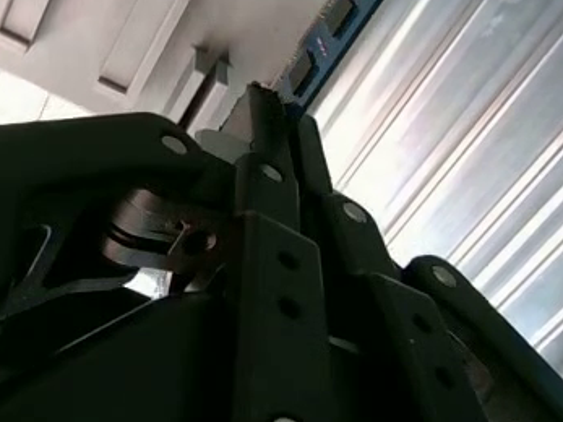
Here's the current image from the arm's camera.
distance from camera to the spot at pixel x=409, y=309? 10.1 cm
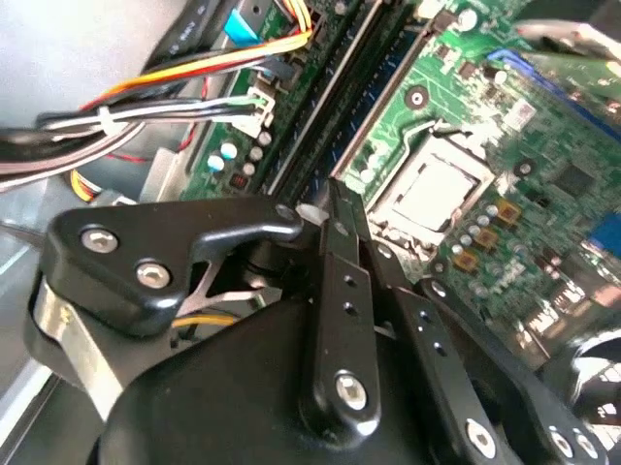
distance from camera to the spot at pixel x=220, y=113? 14.7 cm
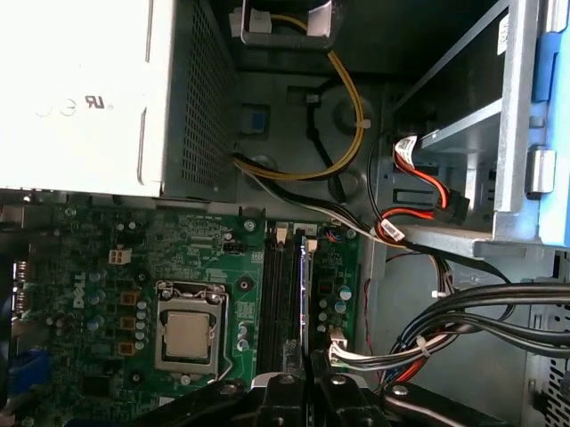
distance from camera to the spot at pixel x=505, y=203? 10.5 cm
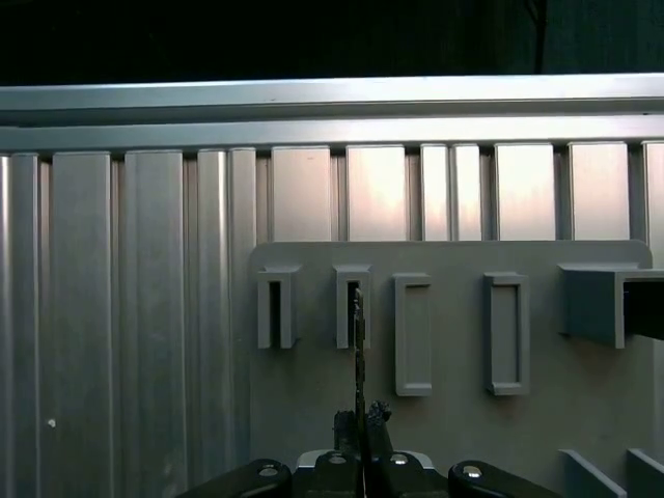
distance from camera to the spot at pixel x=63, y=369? 21.7 cm
